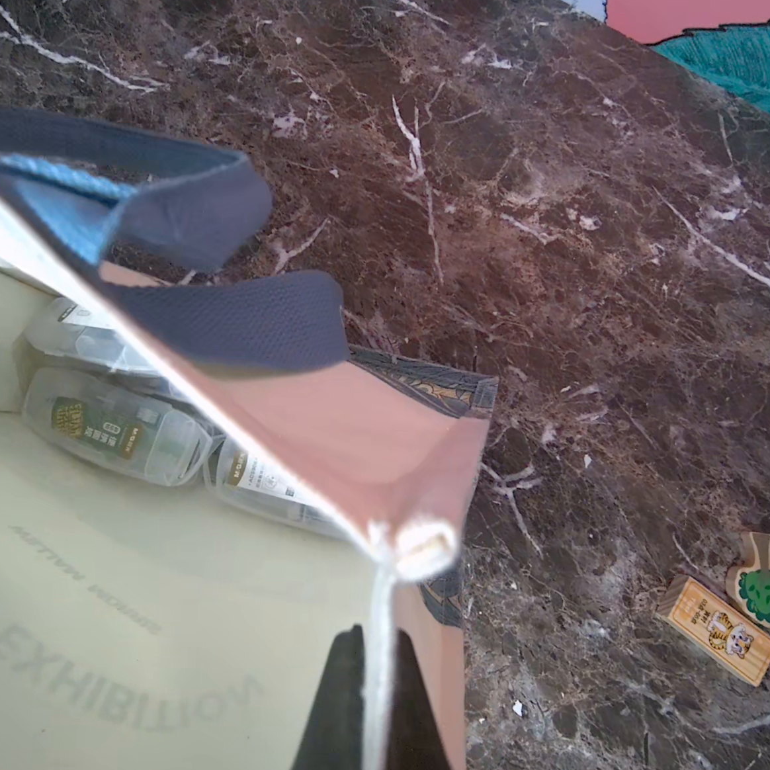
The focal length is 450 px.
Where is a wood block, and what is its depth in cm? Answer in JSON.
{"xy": [699, 614], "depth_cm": 28.0}
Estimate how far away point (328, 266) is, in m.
0.35
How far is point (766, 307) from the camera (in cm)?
33.6
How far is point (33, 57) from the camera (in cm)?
41.3
